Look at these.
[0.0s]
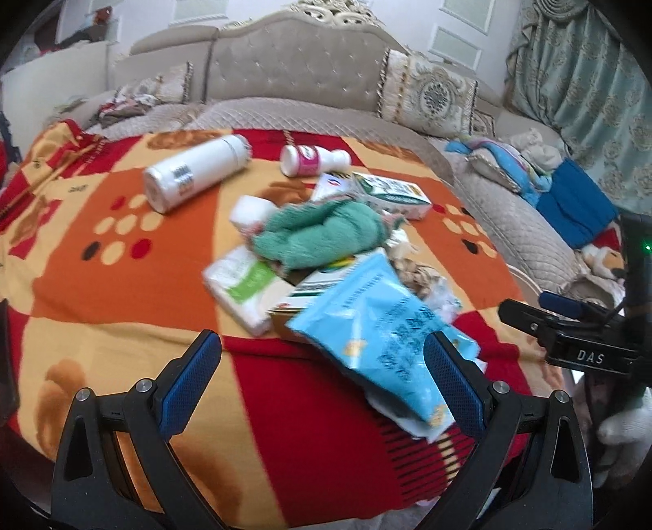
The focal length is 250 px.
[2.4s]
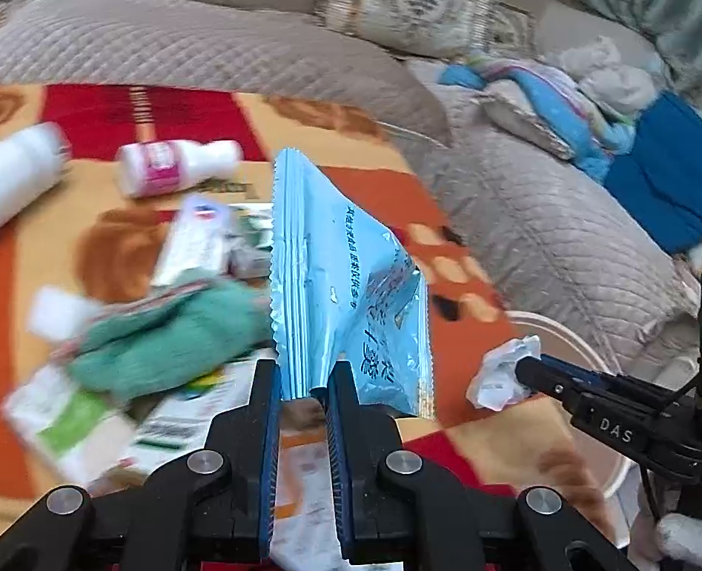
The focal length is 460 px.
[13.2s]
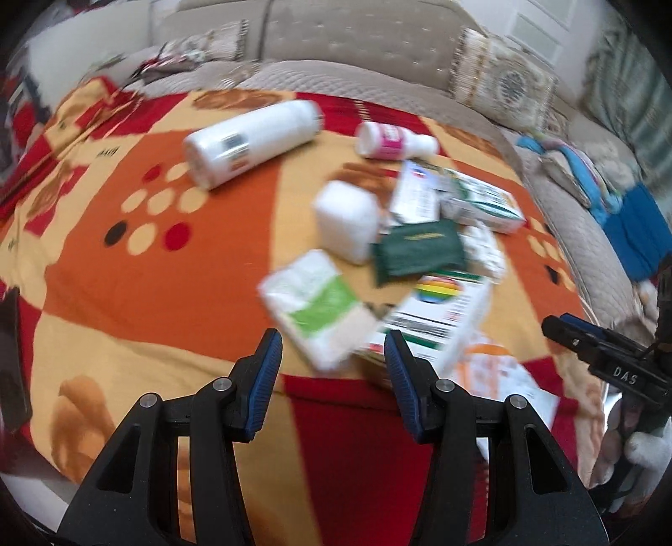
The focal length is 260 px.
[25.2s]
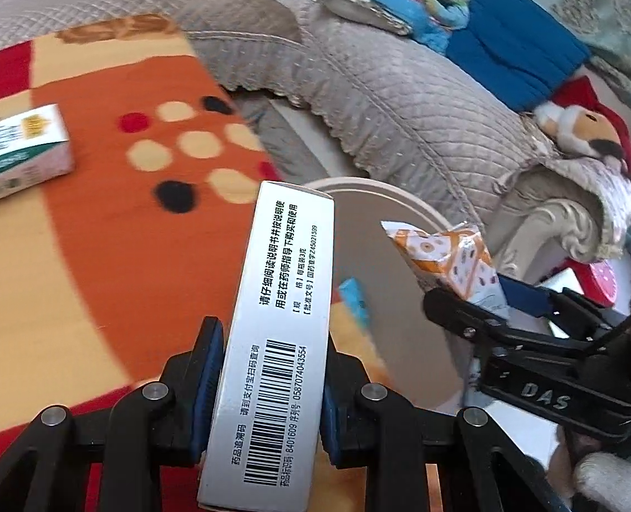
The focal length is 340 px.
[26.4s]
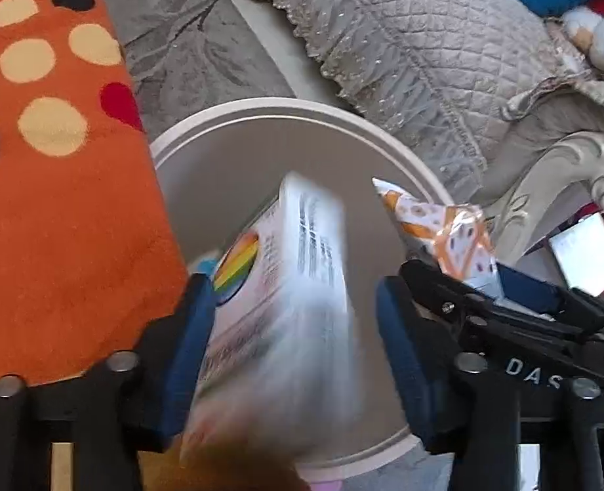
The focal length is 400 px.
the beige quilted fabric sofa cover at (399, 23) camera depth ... 69.3cm
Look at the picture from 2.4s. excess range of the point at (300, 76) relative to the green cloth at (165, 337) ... 94.6cm
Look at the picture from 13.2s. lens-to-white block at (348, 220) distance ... 19.7cm
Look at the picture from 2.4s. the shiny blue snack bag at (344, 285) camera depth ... 13.6cm
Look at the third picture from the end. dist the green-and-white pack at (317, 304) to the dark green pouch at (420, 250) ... 10.5cm
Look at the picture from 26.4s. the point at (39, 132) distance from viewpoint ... 16.7cm
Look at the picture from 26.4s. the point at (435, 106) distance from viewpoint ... 68.5cm
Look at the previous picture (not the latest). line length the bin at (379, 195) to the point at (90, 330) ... 36.5cm
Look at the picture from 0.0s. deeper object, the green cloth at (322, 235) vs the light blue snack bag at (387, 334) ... the green cloth
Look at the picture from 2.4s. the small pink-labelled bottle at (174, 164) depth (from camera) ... 41.2cm
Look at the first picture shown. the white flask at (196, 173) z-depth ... 30.8cm
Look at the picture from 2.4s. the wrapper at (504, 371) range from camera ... 28.5cm
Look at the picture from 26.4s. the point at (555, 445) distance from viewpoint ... 6.8cm
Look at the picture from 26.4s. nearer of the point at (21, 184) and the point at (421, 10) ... the point at (21, 184)
